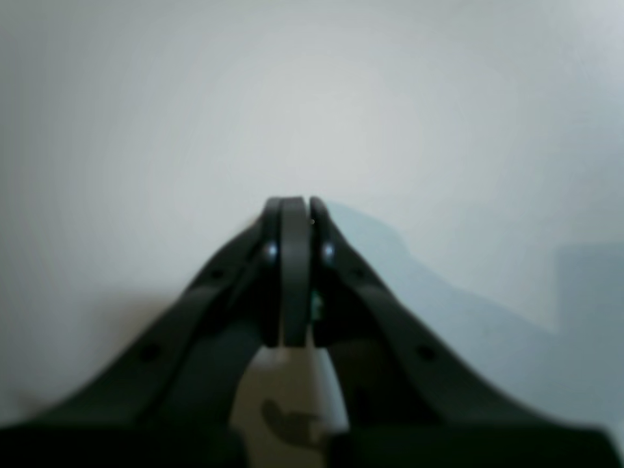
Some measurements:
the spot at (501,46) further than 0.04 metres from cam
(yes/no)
Yes
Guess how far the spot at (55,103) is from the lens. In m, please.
Around 0.172 metres
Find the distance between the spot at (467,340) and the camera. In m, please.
Around 0.121 metres
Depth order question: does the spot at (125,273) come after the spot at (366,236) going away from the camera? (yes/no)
Yes
